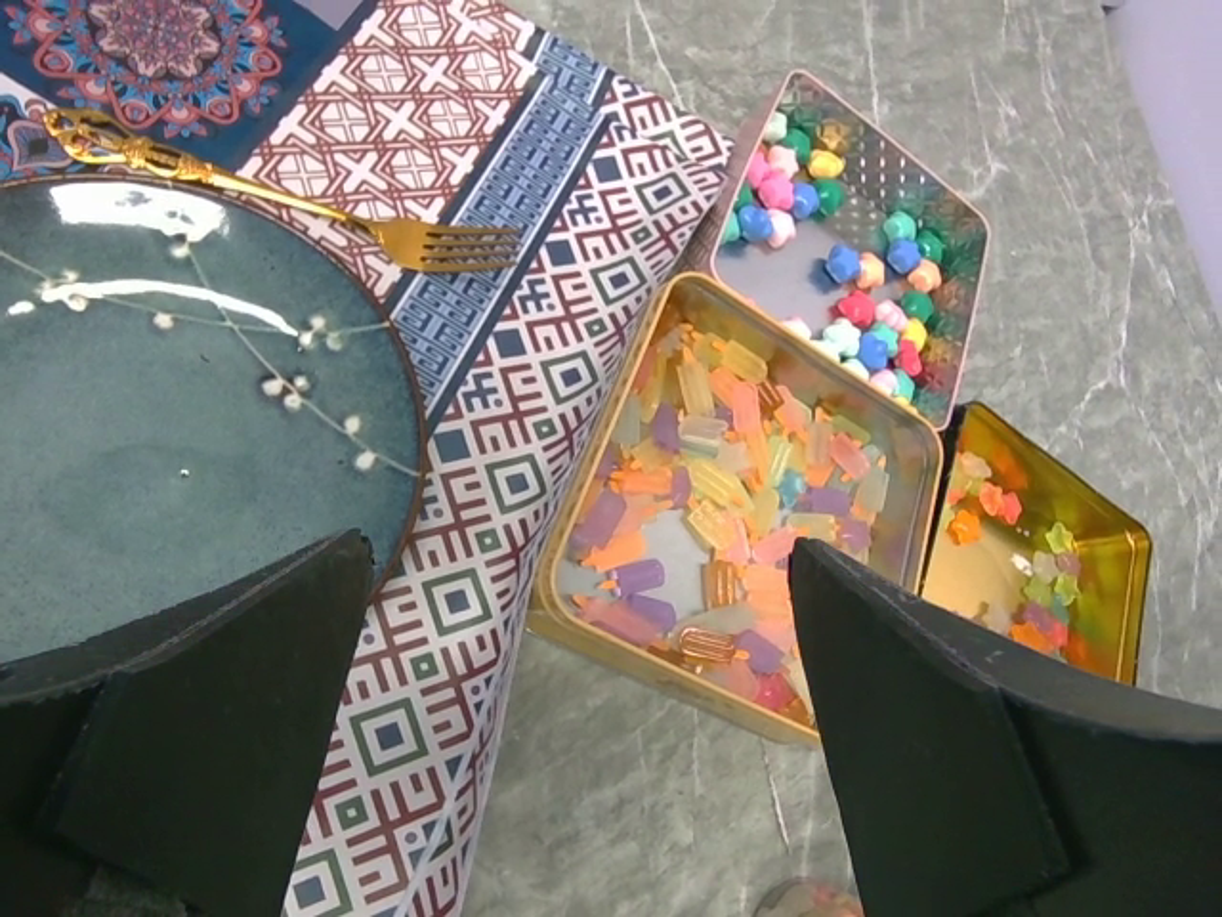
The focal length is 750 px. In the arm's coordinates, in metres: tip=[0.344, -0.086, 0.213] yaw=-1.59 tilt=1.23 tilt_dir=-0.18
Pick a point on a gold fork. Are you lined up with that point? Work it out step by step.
Gold fork: pixel (90, 134)
Going straight down, the gripper lands at: (409, 631)
Error right in the image ≈ -0.154 m
Error up in the image ≈ 0.197 m
Image right, in the arm's axes = (cos(yaw), sin(yaw)) = (cos(-1.59), sin(-1.59)) = (-0.019, -1.000)
Image up, in the arm's axes = (-sin(yaw), cos(yaw)) = (1.000, -0.019)
Move = error right · image right + error up · image up = -0.154 · (-0.019, -1.000) + 0.197 · (1.000, -0.019) = (0.200, 0.150) m
Target = tip + move = (0.344, -0.086) + (0.200, 0.150) = (0.544, 0.064) m
Length of the move = √(0.200² + 0.150²) = 0.250 m
Lined up (within 0.02 m)? 0.250 ≥ 0.02, so no
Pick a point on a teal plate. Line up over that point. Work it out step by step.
Teal plate: pixel (214, 411)
Going straight down, the gripper lands at: (409, 631)
Error right in the image ≈ -0.088 m
Error up in the image ≈ 0.082 m
Image right, in the arm's axes = (cos(yaw), sin(yaw)) = (cos(-1.59), sin(-1.59)) = (-0.019, -1.000)
Image up, in the arm's axes = (-sin(yaw), cos(yaw)) = (1.000, -0.019)
Move = error right · image right + error up · image up = -0.088 · (-0.019, -1.000) + 0.082 · (1.000, -0.019) = (0.084, 0.086) m
Target = tip + move = (0.344, -0.086) + (0.084, 0.086) = (0.428, 0.000) m
Length of the move = √(0.084² + 0.086²) = 0.120 m
Lined up before the move (within 0.02 m)? 0.120 ≥ 0.02, so no
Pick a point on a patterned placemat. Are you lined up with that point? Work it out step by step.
Patterned placemat: pixel (455, 113)
Going straight down, the gripper lands at: (409, 631)
Error right in the image ≈ -0.003 m
Error up in the image ≈ 0.265 m
Image right, in the arm's axes = (cos(yaw), sin(yaw)) = (cos(-1.59), sin(-1.59)) = (-0.019, -1.000)
Image up, in the arm's axes = (-sin(yaw), cos(yaw)) = (1.000, -0.019)
Move = error right · image right + error up · image up = -0.003 · (-0.019, -1.000) + 0.265 · (1.000, -0.019) = (0.265, -0.002) m
Target = tip + move = (0.344, -0.086) + (0.265, -0.002) = (0.609, -0.088) m
Length of the move = √(0.265² + (-0.002)²) = 0.265 m
Lined up (within 0.02 m)? 0.265 ≥ 0.02, so no
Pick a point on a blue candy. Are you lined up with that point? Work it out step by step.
Blue candy: pixel (804, 209)
Going straight down, the gripper lands at: (409, 631)
Error right in the image ≈ 0.214 m
Error up in the image ≈ 0.266 m
Image right, in the arm's axes = (cos(yaw), sin(yaw)) = (cos(-1.59), sin(-1.59)) = (-0.019, -1.000)
Image up, in the arm's axes = (-sin(yaw), cos(yaw)) = (1.000, -0.019)
Move = error right · image right + error up · image up = 0.214 · (-0.019, -1.000) + 0.266 · (1.000, -0.019) = (0.262, -0.219) m
Target = tip + move = (0.344, -0.086) + (0.262, -0.219) = (0.606, -0.305) m
Length of the move = √(0.262² + (-0.219)²) = 0.341 m
Lined up (within 0.02 m)? 0.341 ≥ 0.02, so no
